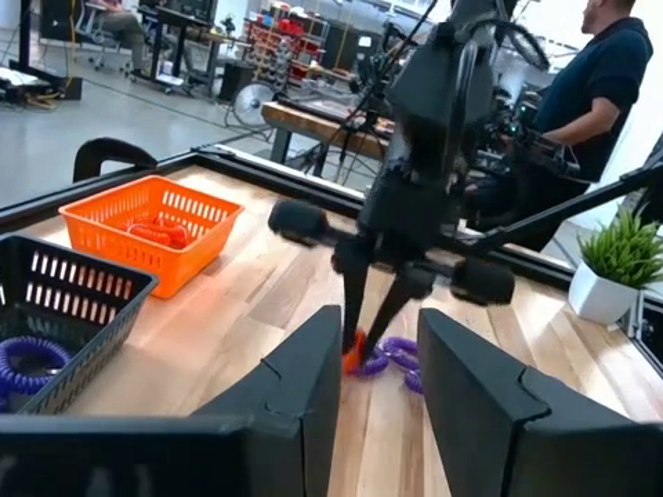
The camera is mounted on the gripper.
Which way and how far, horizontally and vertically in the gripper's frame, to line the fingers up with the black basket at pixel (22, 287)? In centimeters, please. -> Left: 25.4 centimeters, down: 8.2 centimeters
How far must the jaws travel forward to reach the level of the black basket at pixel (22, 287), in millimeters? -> 205 millimeters
